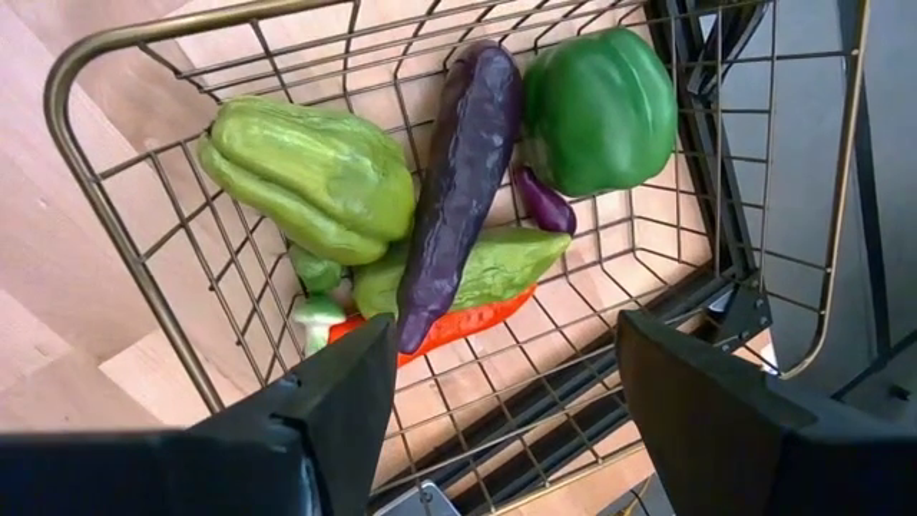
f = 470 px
Prompt: If someone said the camera shows the green pepper at pixel (599, 121) on the gripper's left, would you agree or disagree?
A: disagree
B: agree
Response: A

Prompt: With a gradient filter shading the upper part of the frame, which of the carrot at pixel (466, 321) or the green pepper at pixel (599, 121) receives heavier shading?
A: the green pepper
B: the carrot
Response: A

